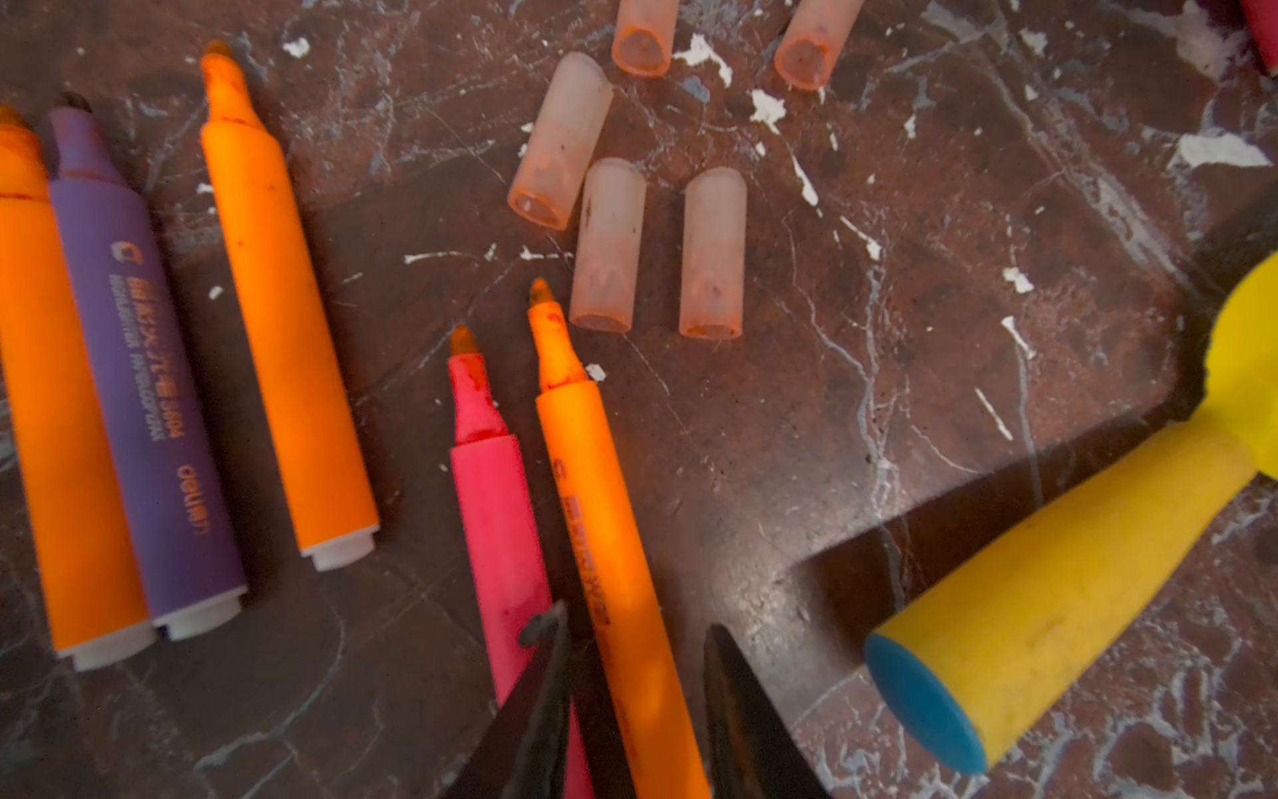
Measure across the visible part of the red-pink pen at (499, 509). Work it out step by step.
Real size ≈ 1.5 cm
Endpoints: (463, 517), (531, 504)
Size in the image = √((531 - 463)² + (517 - 504)²) = 69 px
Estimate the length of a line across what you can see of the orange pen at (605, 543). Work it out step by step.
Real size ≈ 1.5 cm
Endpoints: (574, 552), (638, 534)
Size in the image = √((638 - 574)² + (552 - 534)²) = 66 px
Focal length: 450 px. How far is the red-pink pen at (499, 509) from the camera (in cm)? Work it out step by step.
Distance = focal length · real size / size in the image = 450 · 1.5 / 69 = 9.8 cm
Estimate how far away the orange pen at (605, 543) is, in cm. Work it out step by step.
Distance = focal length · real size / size in the image = 450 · 1.5 / 66 = 10.2 cm
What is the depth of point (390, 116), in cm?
11.9
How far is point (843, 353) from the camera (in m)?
0.119
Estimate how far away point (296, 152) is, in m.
0.117
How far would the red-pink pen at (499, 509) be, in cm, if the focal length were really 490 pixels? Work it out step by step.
Distance = focal length · real size / size in the image = 490 · 1.5 / 69 = 10.7 cm
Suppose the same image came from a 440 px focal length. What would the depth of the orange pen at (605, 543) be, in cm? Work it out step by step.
Distance = focal length · real size / size in the image = 440 · 1.5 / 66 = 10.0 cm
